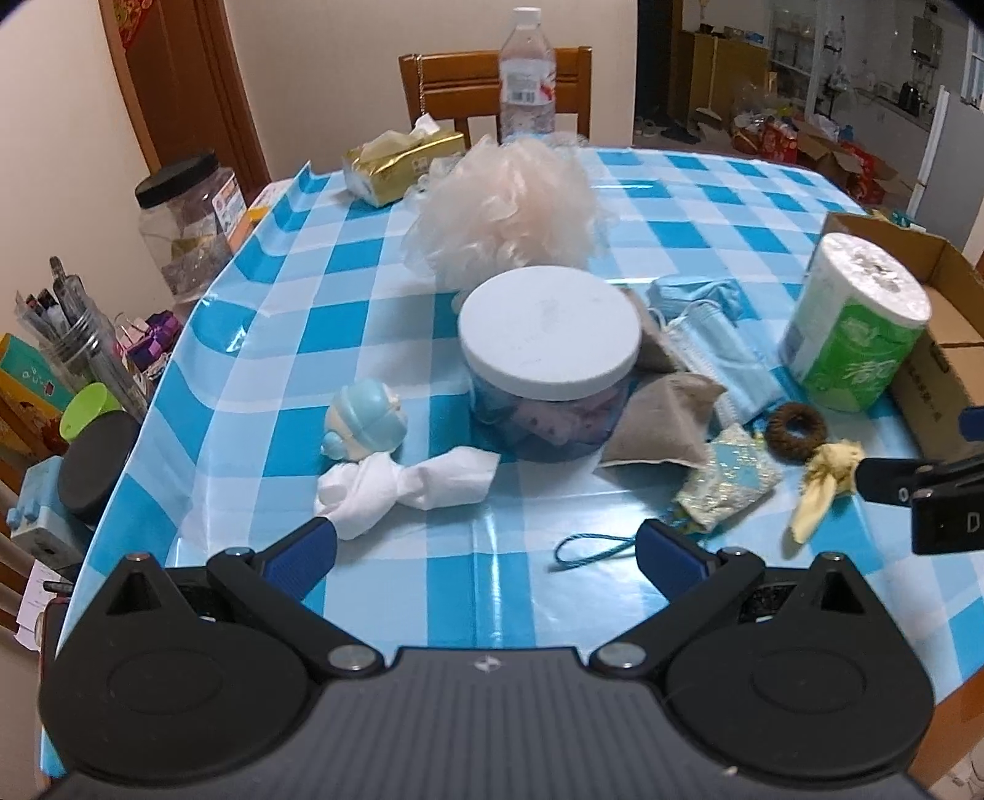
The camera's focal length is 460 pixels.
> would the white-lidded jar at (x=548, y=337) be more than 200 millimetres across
nope
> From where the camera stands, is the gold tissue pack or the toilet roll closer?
The toilet roll.
